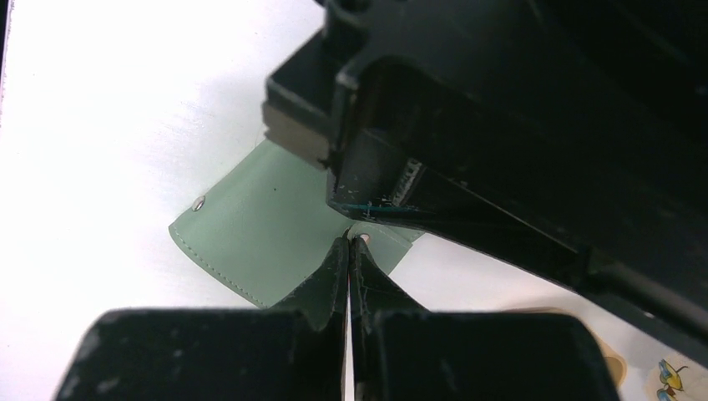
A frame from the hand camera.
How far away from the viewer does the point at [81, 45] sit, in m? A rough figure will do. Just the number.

0.11

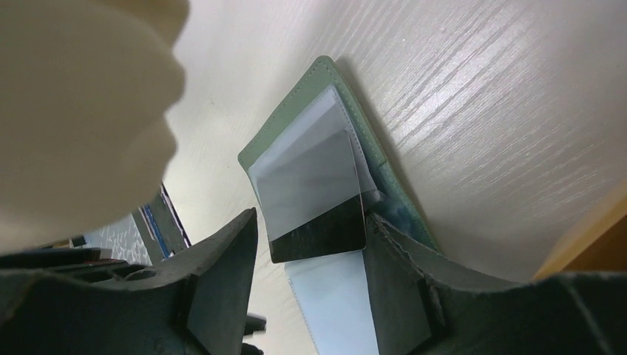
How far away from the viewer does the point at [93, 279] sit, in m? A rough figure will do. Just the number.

0.14

